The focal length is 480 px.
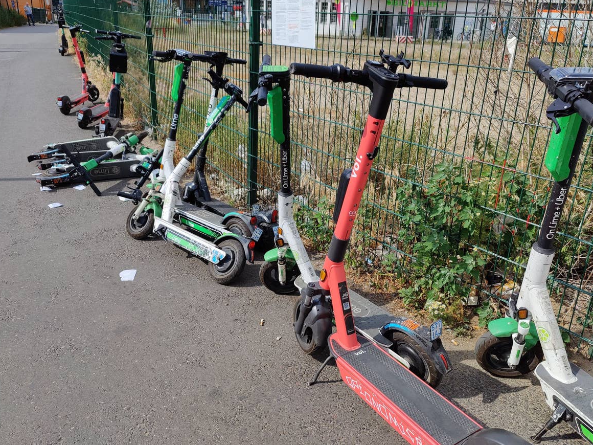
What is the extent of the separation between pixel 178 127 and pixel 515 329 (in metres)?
6.00

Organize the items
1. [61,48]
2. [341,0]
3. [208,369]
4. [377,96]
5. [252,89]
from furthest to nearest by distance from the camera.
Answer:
[61,48] > [252,89] > [341,0] > [208,369] > [377,96]

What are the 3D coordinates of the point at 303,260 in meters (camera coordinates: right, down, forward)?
(0.05, 0.29, 3.61)

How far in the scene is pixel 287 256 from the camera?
12.7 ft

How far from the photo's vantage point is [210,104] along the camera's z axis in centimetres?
490

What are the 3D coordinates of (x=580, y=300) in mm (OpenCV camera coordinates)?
(2209, 606, 3693)

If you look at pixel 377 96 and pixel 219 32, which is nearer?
pixel 377 96

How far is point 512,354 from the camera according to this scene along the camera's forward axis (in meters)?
2.91

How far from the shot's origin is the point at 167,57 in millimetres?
4541

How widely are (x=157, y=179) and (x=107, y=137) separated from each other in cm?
268

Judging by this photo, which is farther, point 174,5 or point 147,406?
point 174,5

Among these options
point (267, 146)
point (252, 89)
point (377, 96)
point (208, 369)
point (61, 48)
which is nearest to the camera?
point (377, 96)

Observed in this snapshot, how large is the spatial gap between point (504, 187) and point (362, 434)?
215cm

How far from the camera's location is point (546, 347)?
273 cm

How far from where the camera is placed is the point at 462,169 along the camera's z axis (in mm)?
3731

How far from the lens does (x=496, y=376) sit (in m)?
3.21

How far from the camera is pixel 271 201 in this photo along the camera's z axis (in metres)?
5.53

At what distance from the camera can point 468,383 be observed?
10.3ft

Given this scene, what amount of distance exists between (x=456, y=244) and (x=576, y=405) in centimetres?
151

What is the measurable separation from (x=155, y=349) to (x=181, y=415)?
71 cm

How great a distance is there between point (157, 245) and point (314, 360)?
8.06 feet

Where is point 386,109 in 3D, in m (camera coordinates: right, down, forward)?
(0.49, -0.61, 2.57)

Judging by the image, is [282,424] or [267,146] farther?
[267,146]
